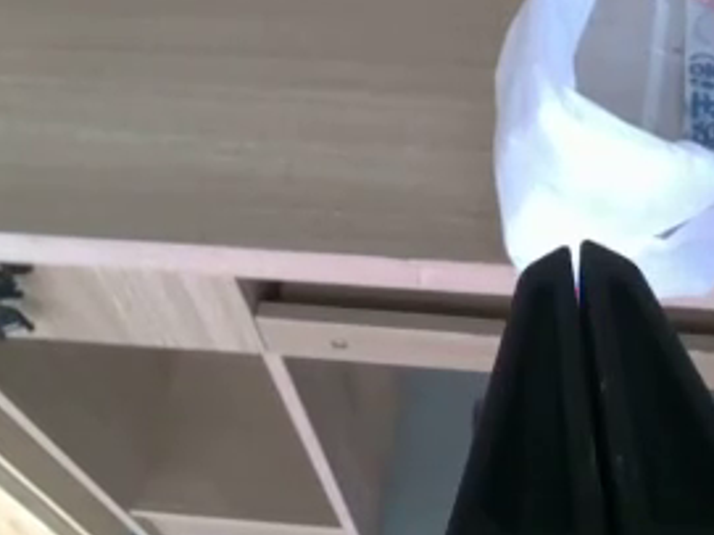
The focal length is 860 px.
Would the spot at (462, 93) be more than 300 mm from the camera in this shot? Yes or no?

yes

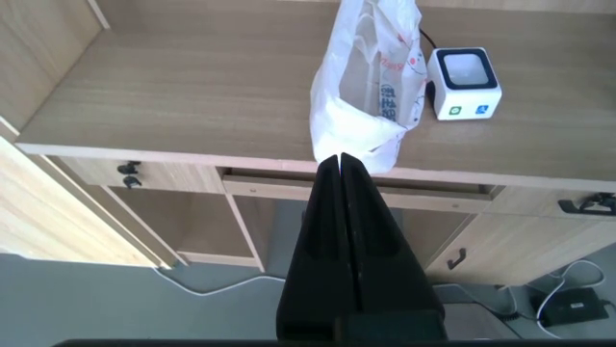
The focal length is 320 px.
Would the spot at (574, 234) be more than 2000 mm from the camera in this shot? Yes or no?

no

